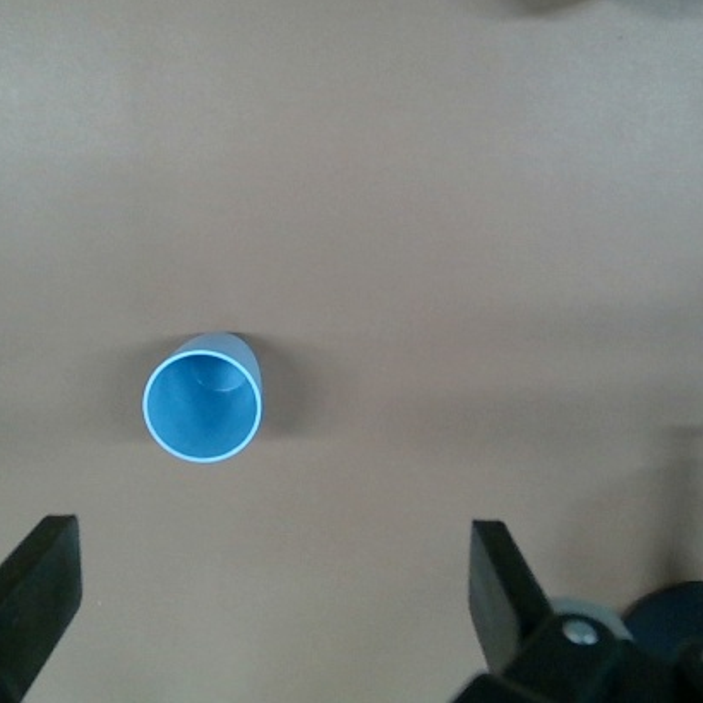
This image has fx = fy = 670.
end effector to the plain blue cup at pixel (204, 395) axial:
362 mm
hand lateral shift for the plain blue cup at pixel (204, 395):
left by 82 mm
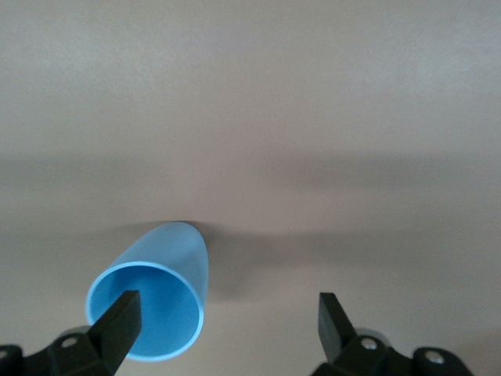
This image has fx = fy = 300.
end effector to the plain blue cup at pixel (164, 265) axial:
38 mm
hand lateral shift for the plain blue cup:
left by 47 mm
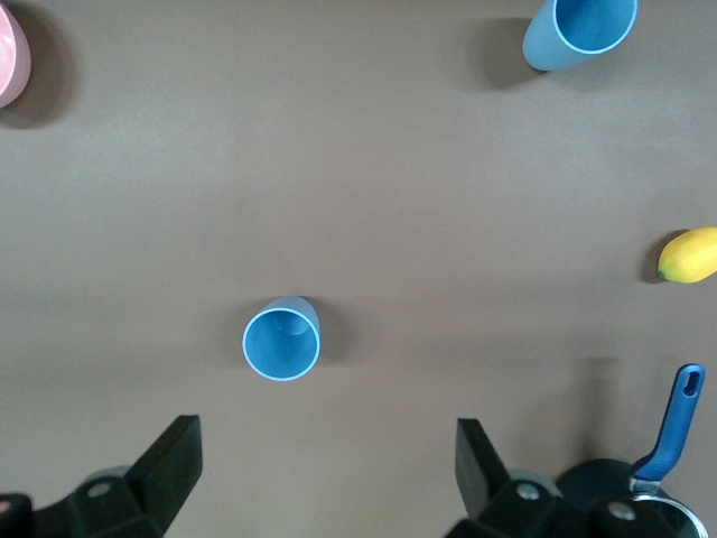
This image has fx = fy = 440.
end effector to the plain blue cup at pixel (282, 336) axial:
363 mm
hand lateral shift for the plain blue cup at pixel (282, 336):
left by 82 mm
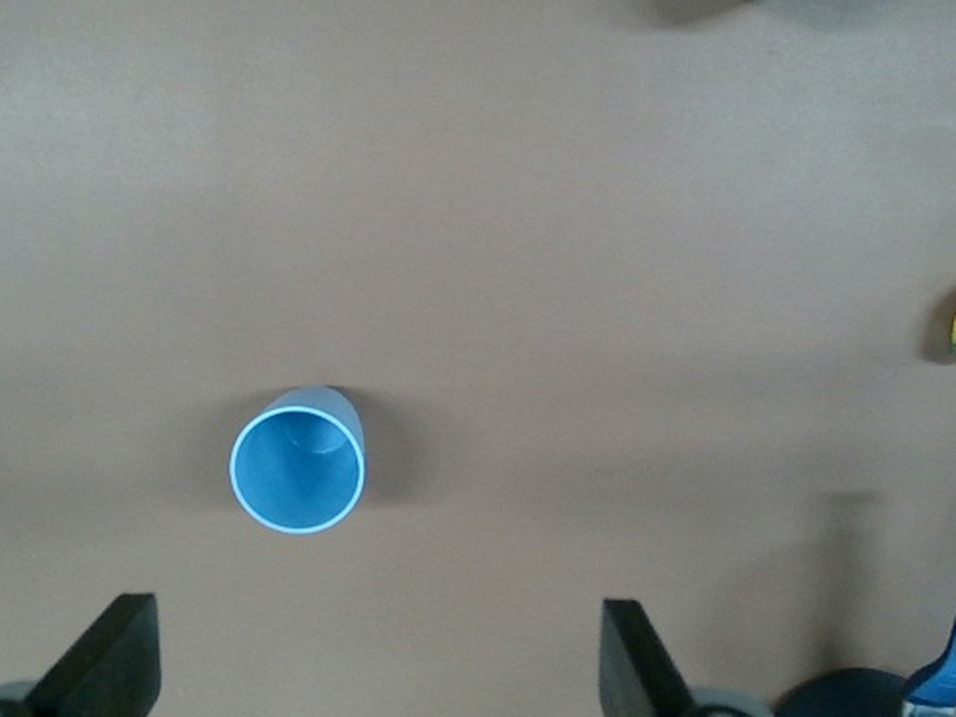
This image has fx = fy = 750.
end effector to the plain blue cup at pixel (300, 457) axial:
361 mm
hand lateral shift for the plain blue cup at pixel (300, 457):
left by 81 mm
